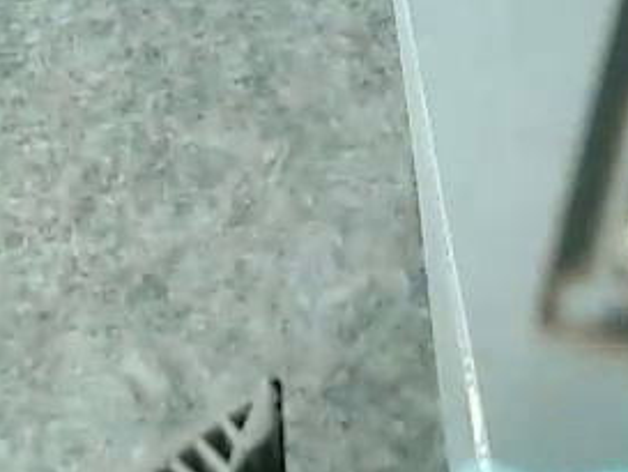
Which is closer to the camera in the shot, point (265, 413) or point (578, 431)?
point (265, 413)

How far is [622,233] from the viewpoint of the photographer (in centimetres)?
17.5

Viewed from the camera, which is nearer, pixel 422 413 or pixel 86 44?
pixel 422 413

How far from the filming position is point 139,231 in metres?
0.201

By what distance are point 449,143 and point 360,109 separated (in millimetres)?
19

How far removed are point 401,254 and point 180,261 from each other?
42 mm

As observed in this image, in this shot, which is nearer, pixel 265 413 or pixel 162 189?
pixel 265 413

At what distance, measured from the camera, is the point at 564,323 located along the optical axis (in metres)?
0.174

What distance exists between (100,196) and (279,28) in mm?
49

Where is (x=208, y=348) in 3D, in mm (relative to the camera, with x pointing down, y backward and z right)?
(20, -189, -19)

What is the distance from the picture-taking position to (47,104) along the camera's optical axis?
21.8 cm

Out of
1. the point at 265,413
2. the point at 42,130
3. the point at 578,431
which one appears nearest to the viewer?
the point at 265,413

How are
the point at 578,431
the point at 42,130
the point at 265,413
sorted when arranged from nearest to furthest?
the point at 265,413 < the point at 578,431 < the point at 42,130

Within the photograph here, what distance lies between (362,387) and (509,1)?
0.082 metres

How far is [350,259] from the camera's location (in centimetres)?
18.8

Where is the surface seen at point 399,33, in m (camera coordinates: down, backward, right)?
(-0.040, -0.204, 0.017)

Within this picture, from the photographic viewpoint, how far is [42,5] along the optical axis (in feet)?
0.747

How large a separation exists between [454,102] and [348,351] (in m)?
0.052

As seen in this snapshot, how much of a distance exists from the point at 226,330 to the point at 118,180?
0.040m

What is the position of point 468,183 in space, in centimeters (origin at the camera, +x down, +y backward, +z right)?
(-1.0, -18.9, 2.8)

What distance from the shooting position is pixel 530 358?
17.3cm

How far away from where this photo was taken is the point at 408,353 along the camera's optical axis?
0.179 m

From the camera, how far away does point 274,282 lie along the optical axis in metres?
0.190
